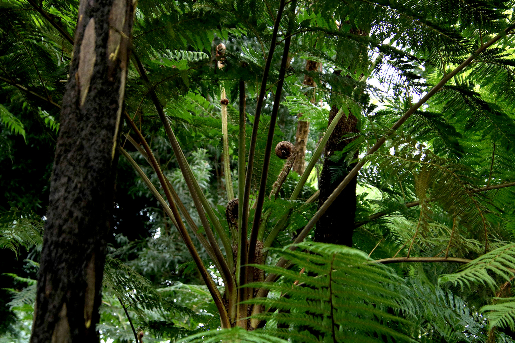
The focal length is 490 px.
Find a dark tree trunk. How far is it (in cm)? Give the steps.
Pixel: (347, 199)
Edges: (333, 242), (347, 21)
Apparent span = √((347 − 333)² + (242 − 21)²) = 221 px
Physical span ≈ 130.1 cm
Depth = focal length × physical span ÷ apparent span = 490 × 130.1 ÷ 221 = 288.5 cm
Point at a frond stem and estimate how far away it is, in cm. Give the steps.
Pixel: (266, 158)
Edges: (250, 273), (293, 2)
Apparent span = √((293 − 250)² + (273 − 2)²) = 274 px
Physical span ≈ 138.3 cm
Depth = focal length × physical span ÷ apparent span = 490 × 138.3 ÷ 274 = 247.3 cm
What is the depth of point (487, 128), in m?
2.90
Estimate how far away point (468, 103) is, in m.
2.83
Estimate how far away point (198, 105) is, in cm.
394.4
